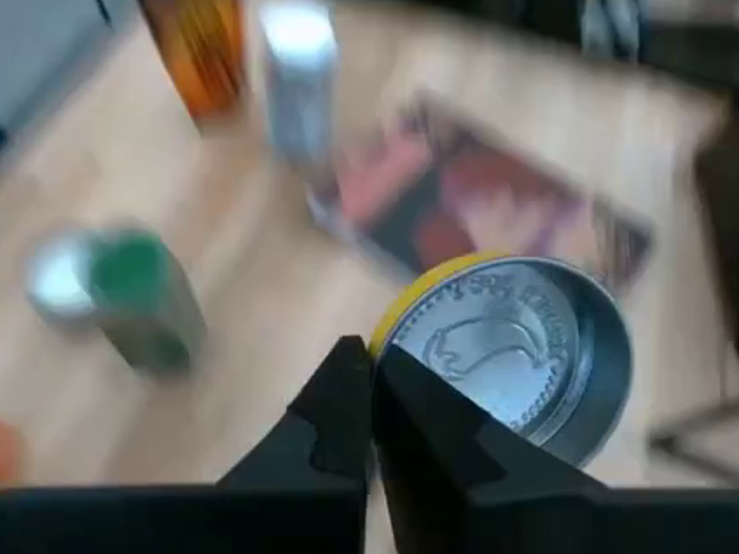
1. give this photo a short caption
gripper holding a tin above a blurry table
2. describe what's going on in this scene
a black gripper is holding a round metal tin with a yellow outside, its embossed end facing the camera. behind it, a pale wood-look surface is blurred, with a green-topped container, a silvery item, an orange-brown item and a flat, colorful rectangular item on it.
3. Of the round yellow-sided tin at pixel (509, 350) and point (58, 46), which sits deeper in the scene?
Point (58, 46)
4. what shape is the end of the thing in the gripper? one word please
round
